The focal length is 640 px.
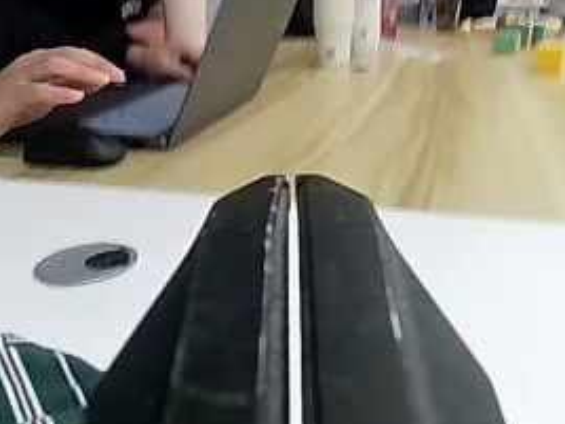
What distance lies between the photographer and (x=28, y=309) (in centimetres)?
34.9

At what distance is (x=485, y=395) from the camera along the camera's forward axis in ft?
0.205

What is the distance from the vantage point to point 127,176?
60.8 cm

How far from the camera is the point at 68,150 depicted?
0.614 m

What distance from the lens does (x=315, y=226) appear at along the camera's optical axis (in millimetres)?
78

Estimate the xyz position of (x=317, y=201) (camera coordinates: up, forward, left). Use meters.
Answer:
(0.001, 0.085, -0.005)

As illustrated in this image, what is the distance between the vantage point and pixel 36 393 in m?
0.247

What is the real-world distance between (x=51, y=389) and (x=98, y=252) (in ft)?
0.552

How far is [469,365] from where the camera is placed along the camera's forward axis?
0.064 meters

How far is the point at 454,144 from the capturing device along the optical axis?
68.6 centimetres

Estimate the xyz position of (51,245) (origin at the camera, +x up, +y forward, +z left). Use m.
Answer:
(-0.022, 0.419, 0.151)

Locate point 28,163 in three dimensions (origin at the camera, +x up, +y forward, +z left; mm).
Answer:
(48, 629, 252)

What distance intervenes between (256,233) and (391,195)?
0.458 m

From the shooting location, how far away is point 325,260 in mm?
72
